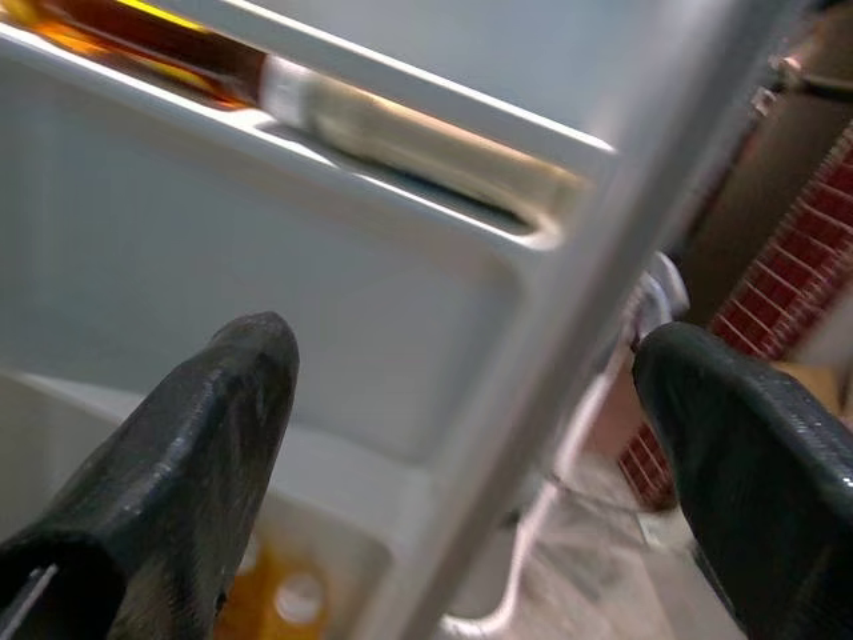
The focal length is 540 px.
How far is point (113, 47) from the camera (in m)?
0.258
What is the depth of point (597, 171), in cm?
21.3
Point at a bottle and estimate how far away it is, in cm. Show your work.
Location: (360, 123)
Opposite edges: (280, 121), (301, 67)
Span in the image = √((301 - 280)² + (121 - 67)²) = 58 px
Real span ≈ 2.7 cm
Distance from the camera = focal length · real span / span in the image = 540 · 2.7 / 58 = 25.1 cm
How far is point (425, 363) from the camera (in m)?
0.324
